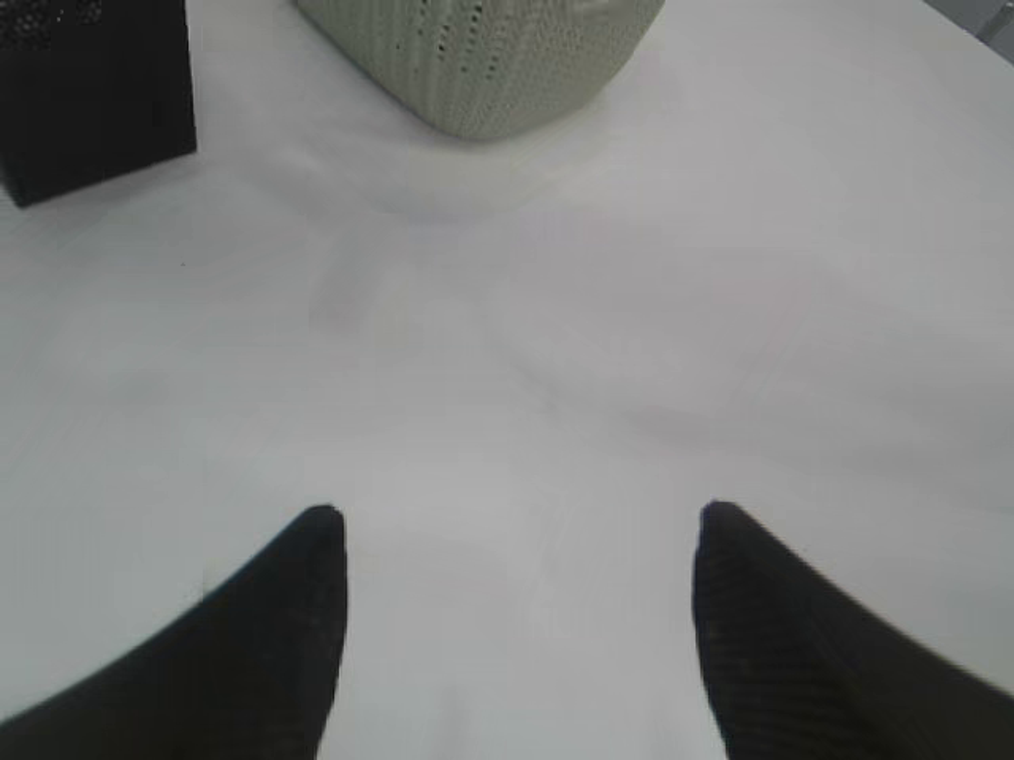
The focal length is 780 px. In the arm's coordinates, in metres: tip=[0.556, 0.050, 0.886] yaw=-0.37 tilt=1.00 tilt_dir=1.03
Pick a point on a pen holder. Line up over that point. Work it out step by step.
Pen holder: at (94, 87)
Where the gripper would land: (398, 714)
Error right in the picture ≈ -0.129 m
Error up in the picture ≈ 0.187 m
Picture right, in the arm's axes = (cos(yaw), sin(yaw)) = (cos(-0.37), sin(-0.37)) = (0.932, -0.362)
Picture up, in the arm's axes = (-sin(yaw), cos(yaw)) = (0.362, 0.932)
Move = error right × picture right + error up × picture up = -0.129 × (0.932, -0.362) + 0.187 × (0.362, 0.932) = (-0.053, 0.221) m
New position = tip + move = (0.556, 0.050) + (-0.053, 0.221) = (0.503, 0.271) m
Distance to move = √((-0.053)² + 0.221²) = 0.227 m
Lined up to begin with (within 0.02 m)? 0.227 ≥ 0.02, so no
